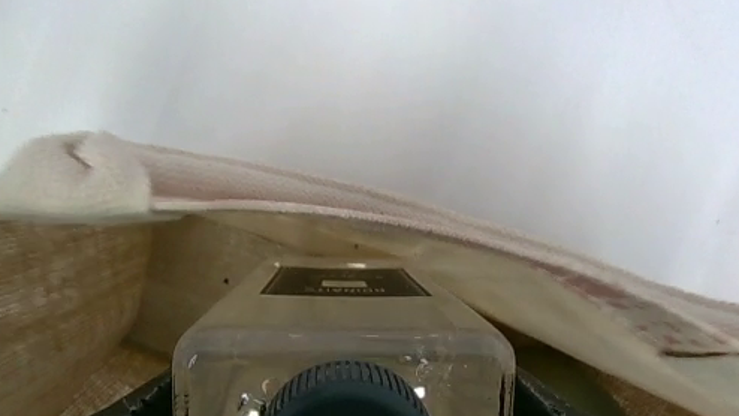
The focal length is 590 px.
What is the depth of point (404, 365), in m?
0.123
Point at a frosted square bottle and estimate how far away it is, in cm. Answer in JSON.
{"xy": [346, 391], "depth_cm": 10.9}
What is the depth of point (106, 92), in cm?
38.1
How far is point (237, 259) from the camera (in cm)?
39.1
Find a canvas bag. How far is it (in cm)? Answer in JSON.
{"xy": [50, 286], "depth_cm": 24.7}
